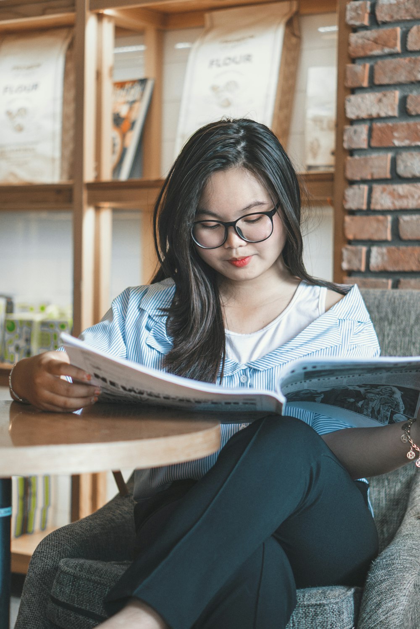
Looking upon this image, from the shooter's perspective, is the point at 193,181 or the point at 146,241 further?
the point at 146,241

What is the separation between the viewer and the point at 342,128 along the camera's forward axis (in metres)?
1.78

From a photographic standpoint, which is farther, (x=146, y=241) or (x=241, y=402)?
(x=146, y=241)

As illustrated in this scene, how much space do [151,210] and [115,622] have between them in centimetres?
154

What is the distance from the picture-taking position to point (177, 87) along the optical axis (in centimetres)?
224

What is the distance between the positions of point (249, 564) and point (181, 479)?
1.11 ft

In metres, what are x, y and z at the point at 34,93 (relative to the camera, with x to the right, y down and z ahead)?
(-0.60, -0.76, 2.32)

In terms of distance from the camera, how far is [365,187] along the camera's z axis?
176 centimetres

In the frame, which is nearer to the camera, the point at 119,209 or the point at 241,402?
the point at 241,402

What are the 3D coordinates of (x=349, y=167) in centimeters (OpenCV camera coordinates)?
(36, -38, 177)

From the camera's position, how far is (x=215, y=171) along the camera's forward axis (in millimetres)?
1230

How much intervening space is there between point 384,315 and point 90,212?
111 centimetres

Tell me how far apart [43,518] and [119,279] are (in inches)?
36.0

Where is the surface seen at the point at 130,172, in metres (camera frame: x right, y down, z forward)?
(-0.26, -0.47, 2.23)

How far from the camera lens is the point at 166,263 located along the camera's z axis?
1.38 meters

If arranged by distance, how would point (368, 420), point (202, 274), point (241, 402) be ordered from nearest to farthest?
point (241, 402), point (368, 420), point (202, 274)

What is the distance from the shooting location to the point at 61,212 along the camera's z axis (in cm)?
242

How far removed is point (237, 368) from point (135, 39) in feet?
4.92

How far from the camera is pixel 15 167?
2352 millimetres

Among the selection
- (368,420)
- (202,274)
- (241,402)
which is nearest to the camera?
(241,402)

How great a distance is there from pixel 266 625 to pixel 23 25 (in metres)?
2.18

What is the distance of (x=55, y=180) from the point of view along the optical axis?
2268 millimetres

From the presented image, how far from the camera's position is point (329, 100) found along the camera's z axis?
196 cm
